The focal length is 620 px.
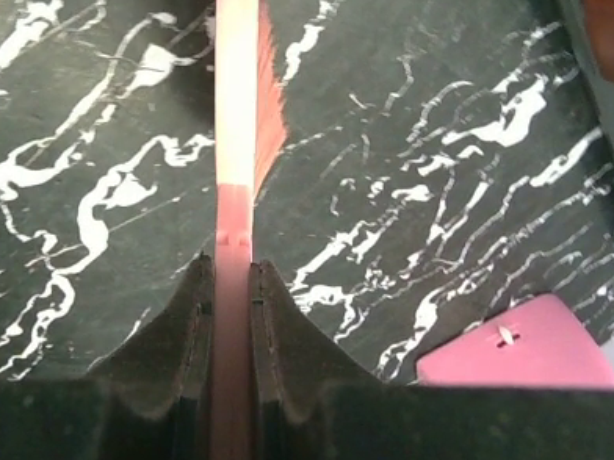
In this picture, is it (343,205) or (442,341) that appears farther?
(442,341)

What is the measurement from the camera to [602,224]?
0.408 m

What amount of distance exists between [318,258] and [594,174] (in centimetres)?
17.1

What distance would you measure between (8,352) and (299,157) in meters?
0.179

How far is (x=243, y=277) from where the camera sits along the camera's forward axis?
12.4 centimetres

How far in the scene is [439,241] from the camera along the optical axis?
36.5cm

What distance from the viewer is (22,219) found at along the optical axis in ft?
0.853

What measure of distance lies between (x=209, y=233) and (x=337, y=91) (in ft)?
0.305

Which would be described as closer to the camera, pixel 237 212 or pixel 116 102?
pixel 237 212

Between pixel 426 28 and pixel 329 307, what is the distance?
0.170 m

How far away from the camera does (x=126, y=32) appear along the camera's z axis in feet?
0.739

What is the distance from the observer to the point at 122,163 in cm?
26.0

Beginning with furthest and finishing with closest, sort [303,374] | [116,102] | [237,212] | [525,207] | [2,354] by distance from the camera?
[525,207], [2,354], [116,102], [237,212], [303,374]

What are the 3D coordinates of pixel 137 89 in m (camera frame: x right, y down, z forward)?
(-0.069, -0.057, 0.241)

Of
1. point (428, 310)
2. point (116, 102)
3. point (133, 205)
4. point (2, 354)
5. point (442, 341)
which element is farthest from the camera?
point (442, 341)

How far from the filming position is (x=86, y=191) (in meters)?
0.263

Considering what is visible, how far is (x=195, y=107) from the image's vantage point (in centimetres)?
25.5

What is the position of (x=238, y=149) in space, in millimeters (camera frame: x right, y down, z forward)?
(-16, -19, 146)

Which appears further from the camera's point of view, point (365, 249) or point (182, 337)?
point (365, 249)

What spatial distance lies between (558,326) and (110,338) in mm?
282

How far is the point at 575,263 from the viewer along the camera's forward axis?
426 mm

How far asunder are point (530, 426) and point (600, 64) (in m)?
0.293

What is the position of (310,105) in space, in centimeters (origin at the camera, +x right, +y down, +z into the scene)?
(0.1, -5.6, 27.6)
